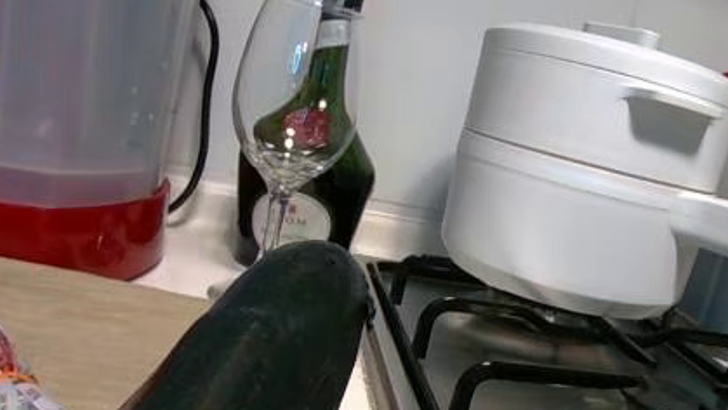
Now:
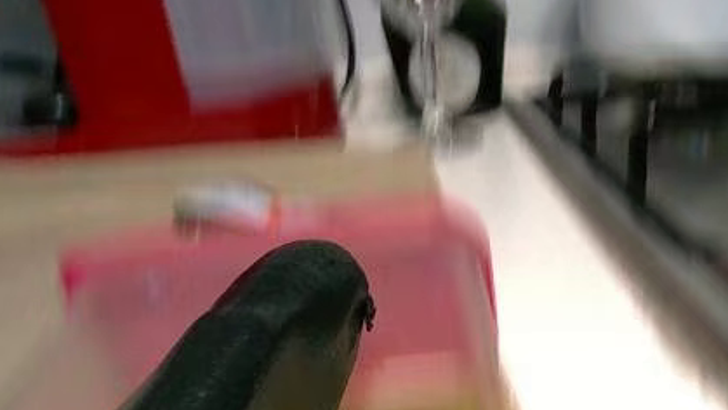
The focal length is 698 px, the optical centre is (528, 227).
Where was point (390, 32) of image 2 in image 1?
[245, 166]
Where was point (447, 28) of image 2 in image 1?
[305, 187]
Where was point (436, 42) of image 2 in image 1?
[291, 194]
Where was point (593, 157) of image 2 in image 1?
[415, 373]
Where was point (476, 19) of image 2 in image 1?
[339, 186]
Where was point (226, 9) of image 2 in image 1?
[65, 103]
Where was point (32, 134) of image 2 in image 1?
out of view
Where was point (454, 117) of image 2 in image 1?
hidden
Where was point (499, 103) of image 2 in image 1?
hidden
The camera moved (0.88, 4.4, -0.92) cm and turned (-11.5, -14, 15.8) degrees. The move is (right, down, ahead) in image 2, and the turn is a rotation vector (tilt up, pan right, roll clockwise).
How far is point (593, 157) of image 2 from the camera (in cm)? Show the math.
Match in image 1: (415, 373)
Lens distortion: small
Corrected for the turn = (415, 373) rotated by (11.5, 14, -15.8) degrees = (610, 233)
Disparity in y = 233 − 157 = 76 px
Pixels from centre = 233 − 227 = 6 px
Depth = (focal length × move down − pixels from centre × move ahead) ÷ disparity = (698 × 4.4 − 6 × (-0.92)) ÷ 76 = (3071.2 − (-5.52)) ÷ 76 = 3076.72 ÷ 76 = 40.5 cm
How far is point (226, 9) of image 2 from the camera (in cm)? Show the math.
Match in image 1: (65, 103)
Lens distortion: small
Corrected for the turn = (65, 103) rotated by (11.5, 14, -15.8) degrees = (235, 78)
Disparity in y = 78 − 9 = 69 px
Pixels from centre = 78 − 227 = -149 px
Depth = (focal length × move down − pixels from centre × move ahead) ÷ disparity = (698 × 4.4 − (-149) × (-0.92)) ÷ 69 = (3071.2 − 137.08) ÷ 69 = 2934.12 ÷ 69 = 42.5 cm
